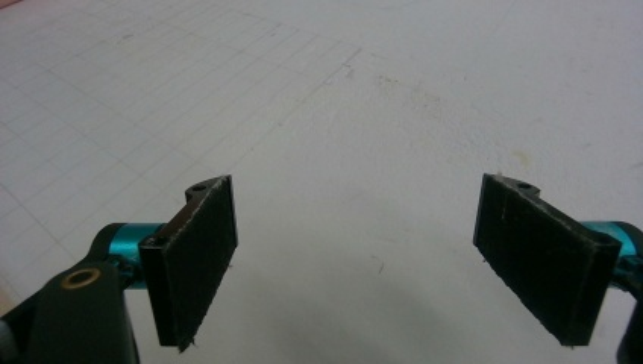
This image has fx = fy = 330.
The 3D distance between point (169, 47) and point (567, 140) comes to 28 centimeters.
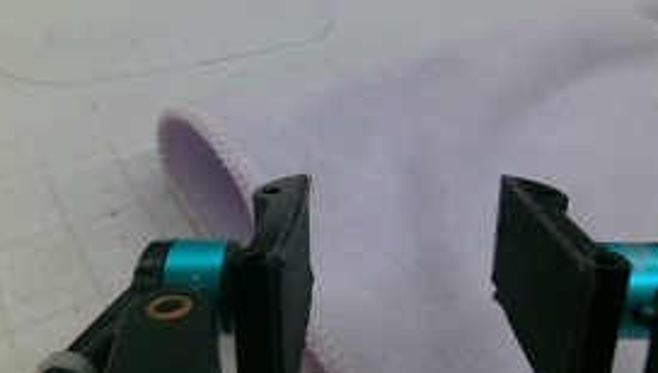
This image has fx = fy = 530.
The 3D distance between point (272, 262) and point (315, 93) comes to 11 centimeters.
